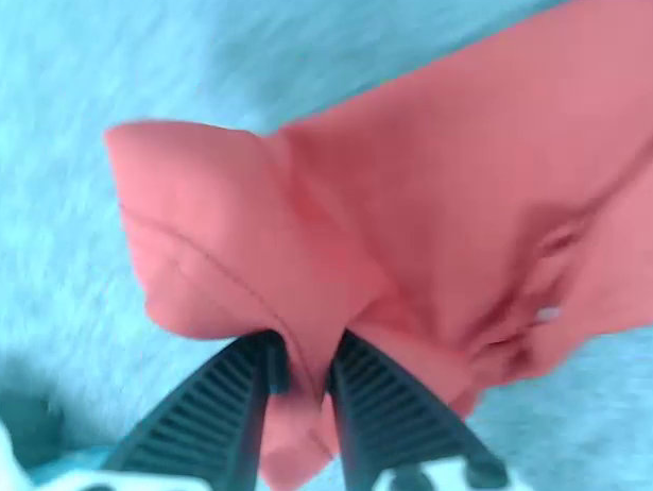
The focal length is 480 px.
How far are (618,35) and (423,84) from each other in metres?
0.065

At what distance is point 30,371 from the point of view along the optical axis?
0.773ft

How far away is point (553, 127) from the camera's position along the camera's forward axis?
16.8cm

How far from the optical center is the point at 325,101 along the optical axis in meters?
0.193

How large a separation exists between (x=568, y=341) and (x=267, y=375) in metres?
0.122

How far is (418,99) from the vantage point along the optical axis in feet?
0.554

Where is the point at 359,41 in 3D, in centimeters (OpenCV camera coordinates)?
(1.3, -7.8, 18.5)

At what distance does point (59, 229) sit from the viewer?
0.704 feet

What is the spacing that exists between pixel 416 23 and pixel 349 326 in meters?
0.118

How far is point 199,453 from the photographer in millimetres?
84

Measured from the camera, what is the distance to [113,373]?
0.235 m

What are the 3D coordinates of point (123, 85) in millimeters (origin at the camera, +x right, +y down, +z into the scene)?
(-82, -64, 195)

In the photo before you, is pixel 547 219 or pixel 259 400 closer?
pixel 259 400

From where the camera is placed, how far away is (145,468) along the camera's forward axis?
7.9 cm

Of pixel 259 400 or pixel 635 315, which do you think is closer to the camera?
pixel 259 400

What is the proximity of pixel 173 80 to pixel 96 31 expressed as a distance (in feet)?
0.113

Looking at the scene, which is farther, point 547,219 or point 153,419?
point 547,219

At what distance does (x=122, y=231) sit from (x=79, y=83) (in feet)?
0.206

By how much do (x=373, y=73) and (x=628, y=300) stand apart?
0.413ft

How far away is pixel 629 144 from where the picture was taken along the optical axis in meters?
0.168

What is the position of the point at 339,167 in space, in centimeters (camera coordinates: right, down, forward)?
(0.4, -2.7, 16.8)

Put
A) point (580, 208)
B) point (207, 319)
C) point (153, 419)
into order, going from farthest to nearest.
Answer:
point (580, 208) → point (207, 319) → point (153, 419)

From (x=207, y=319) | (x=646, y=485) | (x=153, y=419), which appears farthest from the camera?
(x=646, y=485)
